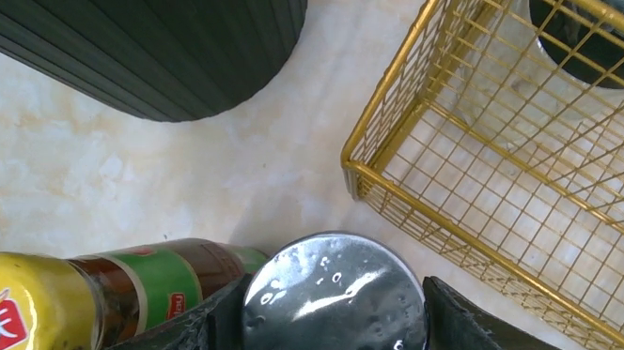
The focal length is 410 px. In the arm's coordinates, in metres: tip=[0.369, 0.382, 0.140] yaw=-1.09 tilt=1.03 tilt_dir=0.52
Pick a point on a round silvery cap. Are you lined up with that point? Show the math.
Round silvery cap: pixel (335, 321)
Going straight down, the gripper lands at: (338, 283)
Offset right in the picture ≈ 0.002 m
Offset up in the picture ≈ -0.011 m
Picture right, in the arm's axes = (cos(yaw), sin(yaw)) = (cos(-1.09), sin(-1.09)) = (0.462, -0.887)
Picture up, in the arm's axes = (-sin(yaw), cos(yaw)) = (0.887, 0.462)
Move = offset right × picture right + offset up × picture up = 0.002 × (0.462, -0.887) + (-0.011) × (0.887, 0.462) = (-0.009, -0.007) m
Target = tip + move = (0.369, 0.382) + (-0.009, -0.007) = (0.360, 0.375) m
Length of the move = √((-0.009)² + (-0.007)²) = 0.011 m
Lined up (within 0.02 m)? 0.011 < 0.02, so yes
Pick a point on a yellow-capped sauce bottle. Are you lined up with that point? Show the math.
Yellow-capped sauce bottle: pixel (42, 309)
Going straight down, the gripper lands at: (338, 283)
Offset right in the picture ≈ -0.054 m
Offset up in the picture ≈ -0.007 m
Picture right, in the arm's axes = (cos(yaw), sin(yaw)) = (cos(-1.09), sin(-1.09)) = (0.462, -0.887)
Picture up, in the arm's axes = (-sin(yaw), cos(yaw)) = (0.887, 0.462)
Move = offset right × picture right + offset up × picture up = -0.054 × (0.462, -0.887) + (-0.007) × (0.887, 0.462) = (-0.031, 0.045) m
Target = tip + move = (0.369, 0.382) + (-0.031, 0.045) = (0.338, 0.427) m
Length of the move = √((-0.031)² + 0.045²) = 0.055 m
Lined up (within 0.02 m)? 0.055 ≥ 0.02, so no
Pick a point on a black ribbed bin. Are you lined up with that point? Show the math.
Black ribbed bin: pixel (170, 58)
Going straight down, the gripper lands at: (338, 283)
Offset right in the picture ≈ -0.085 m
Offset up in the picture ≈ 0.111 m
Picture right, in the arm's axes = (cos(yaw), sin(yaw)) = (cos(-1.09), sin(-1.09)) = (0.462, -0.887)
Picture up, in the arm's axes = (-sin(yaw), cos(yaw)) = (0.887, 0.462)
Move = offset right × picture right + offset up × picture up = -0.085 × (0.462, -0.887) + 0.111 × (0.887, 0.462) = (0.059, 0.127) m
Target = tip + move = (0.369, 0.382) + (0.059, 0.127) = (0.428, 0.509) m
Length of the move = √(0.059² + 0.127²) = 0.140 m
Lined up (within 0.02 m)? 0.140 ≥ 0.02, so no
